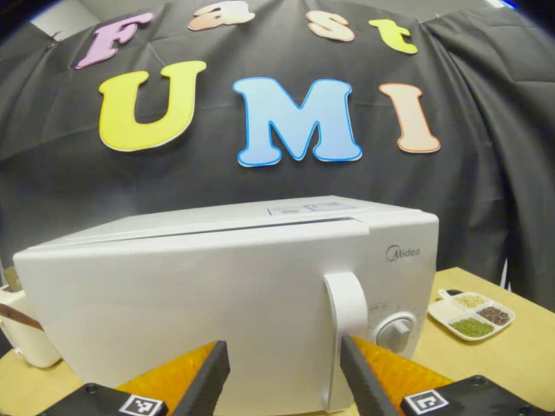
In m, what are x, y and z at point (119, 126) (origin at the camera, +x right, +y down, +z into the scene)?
(-0.455, -0.284, 0.577)

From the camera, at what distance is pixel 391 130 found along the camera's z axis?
71.2 cm

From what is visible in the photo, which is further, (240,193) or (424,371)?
(240,193)

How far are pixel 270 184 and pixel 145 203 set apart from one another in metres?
0.35

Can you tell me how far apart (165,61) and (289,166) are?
0.59 meters

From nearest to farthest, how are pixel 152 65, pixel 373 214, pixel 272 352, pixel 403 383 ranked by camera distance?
1. pixel 403 383
2. pixel 272 352
3. pixel 373 214
4. pixel 152 65

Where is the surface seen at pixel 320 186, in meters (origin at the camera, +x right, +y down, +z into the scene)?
(0.120, -0.070, 0.682)

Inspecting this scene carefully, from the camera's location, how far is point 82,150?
1.788 feet

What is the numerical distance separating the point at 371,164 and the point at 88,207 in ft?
2.75

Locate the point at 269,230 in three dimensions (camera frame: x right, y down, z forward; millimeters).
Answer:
(-6, 17, 168)

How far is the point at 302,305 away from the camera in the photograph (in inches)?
6.59

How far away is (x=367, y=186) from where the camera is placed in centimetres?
69.3

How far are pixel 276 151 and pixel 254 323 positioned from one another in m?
0.57

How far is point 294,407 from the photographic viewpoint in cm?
18.0

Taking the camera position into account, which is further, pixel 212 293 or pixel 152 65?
pixel 152 65

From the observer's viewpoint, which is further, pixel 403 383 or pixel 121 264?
pixel 121 264

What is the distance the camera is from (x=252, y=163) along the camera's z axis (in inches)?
25.93

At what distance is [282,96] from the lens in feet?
2.21

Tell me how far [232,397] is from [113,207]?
0.61m

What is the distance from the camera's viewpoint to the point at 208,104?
0.64 metres

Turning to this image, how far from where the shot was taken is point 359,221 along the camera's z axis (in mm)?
181

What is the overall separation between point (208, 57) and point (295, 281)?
82.1 cm

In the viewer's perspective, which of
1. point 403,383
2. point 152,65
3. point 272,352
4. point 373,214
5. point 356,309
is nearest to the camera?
point 403,383
